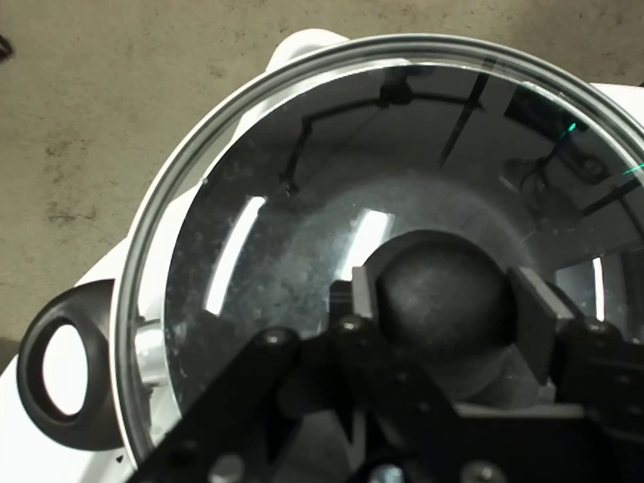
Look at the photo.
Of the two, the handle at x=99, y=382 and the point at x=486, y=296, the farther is the handle at x=99, y=382.
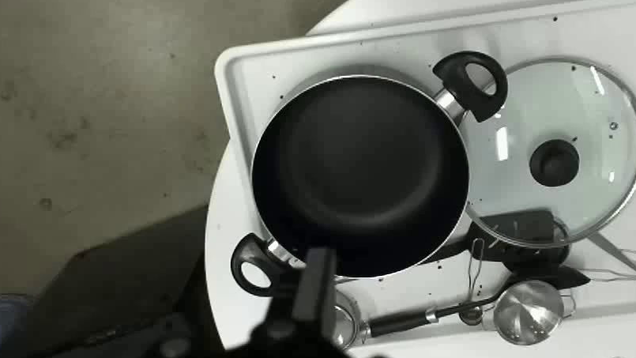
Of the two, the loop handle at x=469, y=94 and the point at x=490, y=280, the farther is the point at x=490, y=280.
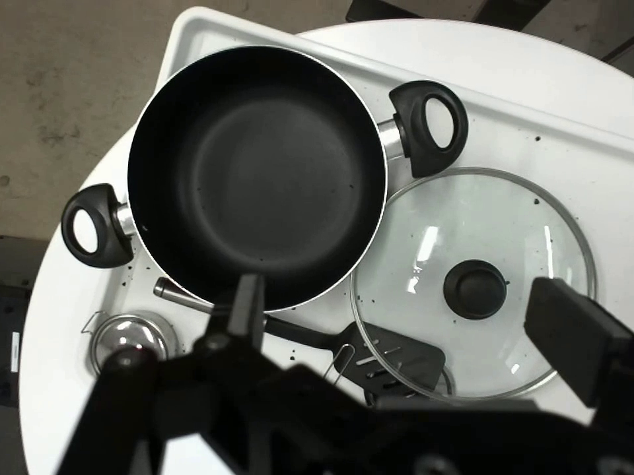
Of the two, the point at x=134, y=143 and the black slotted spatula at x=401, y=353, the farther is the black slotted spatula at x=401, y=353.
